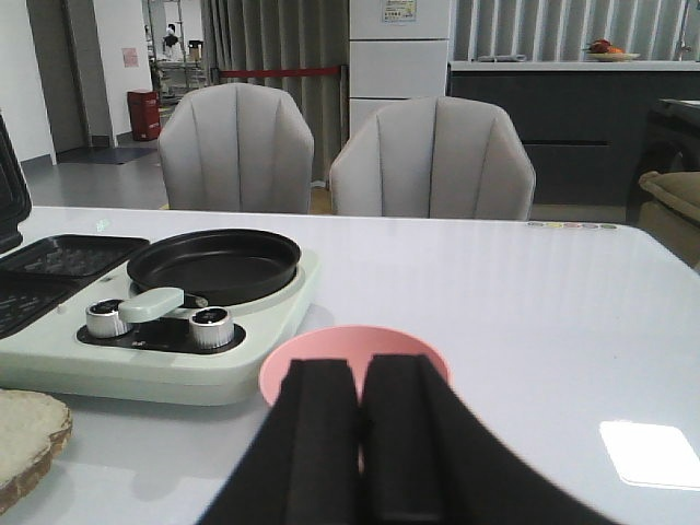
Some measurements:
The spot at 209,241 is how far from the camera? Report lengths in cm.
59.4 cm
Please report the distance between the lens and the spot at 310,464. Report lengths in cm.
7.8 cm
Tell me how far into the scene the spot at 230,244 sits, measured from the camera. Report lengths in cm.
59.8 cm
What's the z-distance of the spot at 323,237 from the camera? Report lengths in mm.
821 mm
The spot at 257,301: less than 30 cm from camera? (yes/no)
No
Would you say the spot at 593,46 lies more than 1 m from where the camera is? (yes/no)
Yes
